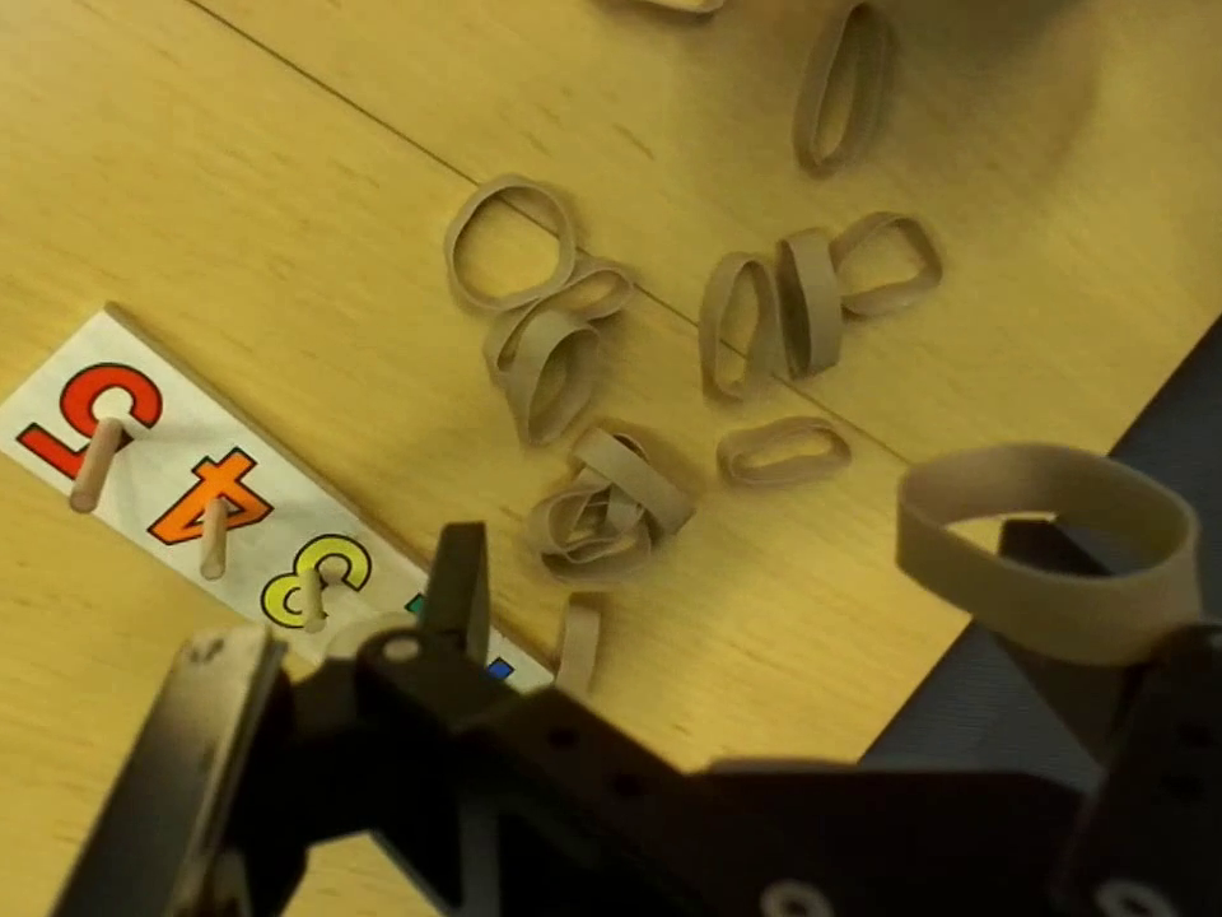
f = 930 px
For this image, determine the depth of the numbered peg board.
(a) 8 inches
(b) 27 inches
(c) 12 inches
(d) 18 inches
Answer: c
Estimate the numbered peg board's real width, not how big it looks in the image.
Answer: 2 inches
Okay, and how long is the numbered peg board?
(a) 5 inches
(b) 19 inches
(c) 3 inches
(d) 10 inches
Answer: a
